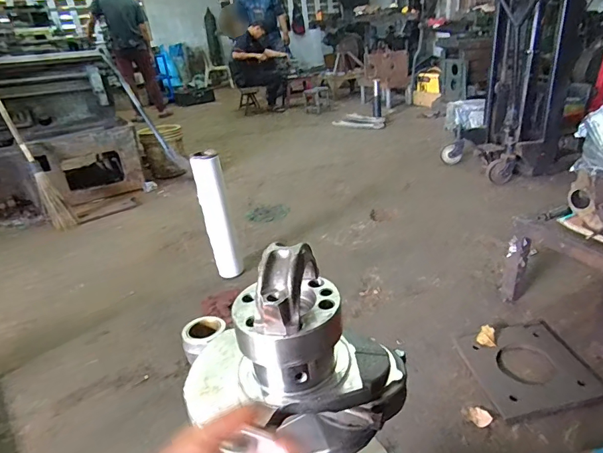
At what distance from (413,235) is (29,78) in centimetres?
218.9

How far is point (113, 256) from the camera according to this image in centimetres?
205.0

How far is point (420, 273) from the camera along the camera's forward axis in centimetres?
156.2

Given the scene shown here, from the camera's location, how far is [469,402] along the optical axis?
103.5 cm

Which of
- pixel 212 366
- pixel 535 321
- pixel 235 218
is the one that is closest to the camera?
pixel 212 366

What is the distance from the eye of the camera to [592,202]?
1102mm

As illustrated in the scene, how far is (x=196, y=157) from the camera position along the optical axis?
5.051ft

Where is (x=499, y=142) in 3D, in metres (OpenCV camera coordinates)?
(1.236, -0.522, 2.465)

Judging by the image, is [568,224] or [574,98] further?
[574,98]

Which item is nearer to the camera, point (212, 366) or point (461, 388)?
point (212, 366)

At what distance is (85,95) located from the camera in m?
2.50

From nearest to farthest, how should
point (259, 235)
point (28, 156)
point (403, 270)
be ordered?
1. point (403, 270)
2. point (259, 235)
3. point (28, 156)

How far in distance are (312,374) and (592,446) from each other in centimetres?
97.3

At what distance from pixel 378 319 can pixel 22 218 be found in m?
2.10

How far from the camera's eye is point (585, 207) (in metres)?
1.13

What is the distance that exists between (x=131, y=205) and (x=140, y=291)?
2.984 ft

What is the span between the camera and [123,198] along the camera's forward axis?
8.330 ft

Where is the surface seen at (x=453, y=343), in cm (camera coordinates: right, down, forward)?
(46.4, 35.7, 122.0)

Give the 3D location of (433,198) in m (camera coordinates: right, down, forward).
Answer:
(0.664, -0.141, 2.016)

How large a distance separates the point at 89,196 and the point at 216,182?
120.8cm

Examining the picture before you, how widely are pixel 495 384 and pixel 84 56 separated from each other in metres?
2.67

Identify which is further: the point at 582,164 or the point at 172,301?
the point at 172,301

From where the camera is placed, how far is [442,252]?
170.3cm
